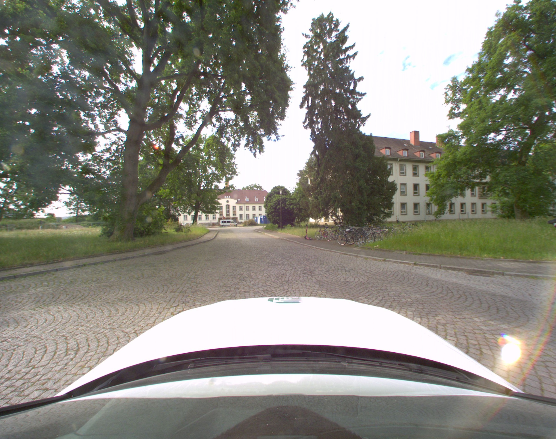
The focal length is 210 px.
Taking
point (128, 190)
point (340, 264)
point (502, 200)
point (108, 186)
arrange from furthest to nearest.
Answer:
1. point (502, 200)
2. point (128, 190)
3. point (108, 186)
4. point (340, 264)

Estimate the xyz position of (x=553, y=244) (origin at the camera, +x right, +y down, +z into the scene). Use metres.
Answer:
(9.70, 0.93, 7.42)

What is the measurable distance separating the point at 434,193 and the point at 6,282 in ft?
120

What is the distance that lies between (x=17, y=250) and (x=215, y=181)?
101 feet

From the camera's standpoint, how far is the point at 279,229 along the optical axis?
92.6ft

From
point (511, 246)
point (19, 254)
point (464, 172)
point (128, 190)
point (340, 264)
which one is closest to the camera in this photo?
point (340, 264)

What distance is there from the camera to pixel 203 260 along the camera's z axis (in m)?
8.35

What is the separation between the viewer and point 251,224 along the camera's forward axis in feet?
207

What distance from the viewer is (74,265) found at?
8238 millimetres

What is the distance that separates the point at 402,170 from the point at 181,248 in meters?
38.4

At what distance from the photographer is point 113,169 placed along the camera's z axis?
611 inches

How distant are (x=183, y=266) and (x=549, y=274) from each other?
1079cm

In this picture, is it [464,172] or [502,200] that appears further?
[502,200]

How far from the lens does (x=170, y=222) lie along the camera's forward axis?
108ft

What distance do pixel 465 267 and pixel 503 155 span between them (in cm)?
2580

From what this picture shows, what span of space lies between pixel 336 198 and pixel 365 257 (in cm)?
1235

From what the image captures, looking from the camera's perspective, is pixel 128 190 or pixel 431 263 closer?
pixel 431 263

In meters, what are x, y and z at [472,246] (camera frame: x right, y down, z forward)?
(7.60, 1.11, 8.28)

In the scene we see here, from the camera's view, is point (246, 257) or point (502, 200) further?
point (502, 200)

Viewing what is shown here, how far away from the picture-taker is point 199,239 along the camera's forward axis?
724 inches

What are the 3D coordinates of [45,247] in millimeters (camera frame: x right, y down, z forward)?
(-12031, 1466, 10567)

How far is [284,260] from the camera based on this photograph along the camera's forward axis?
7.90 metres

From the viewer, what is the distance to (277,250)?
1074 cm
